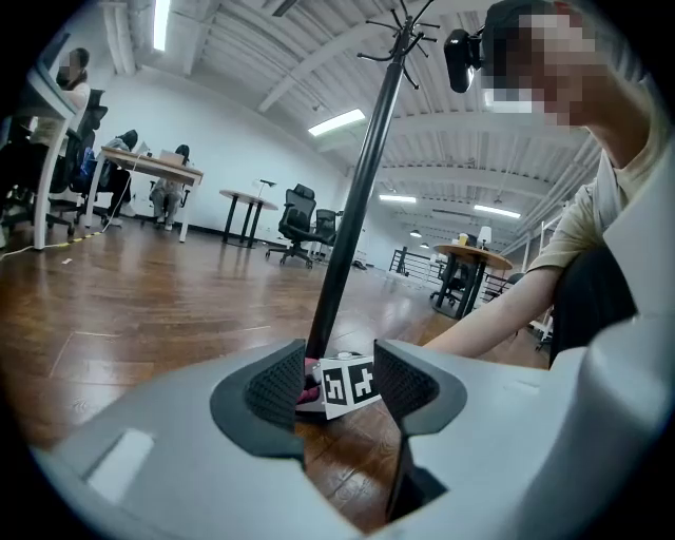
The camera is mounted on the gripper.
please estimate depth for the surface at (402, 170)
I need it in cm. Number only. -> 361
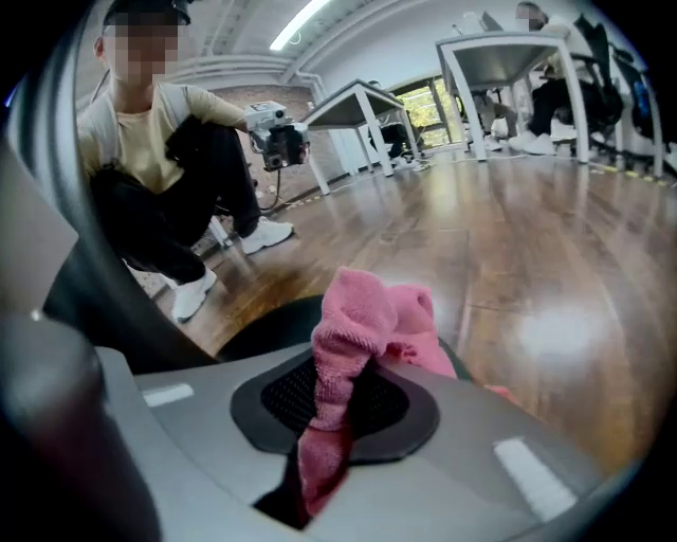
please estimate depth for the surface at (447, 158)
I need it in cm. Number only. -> 101
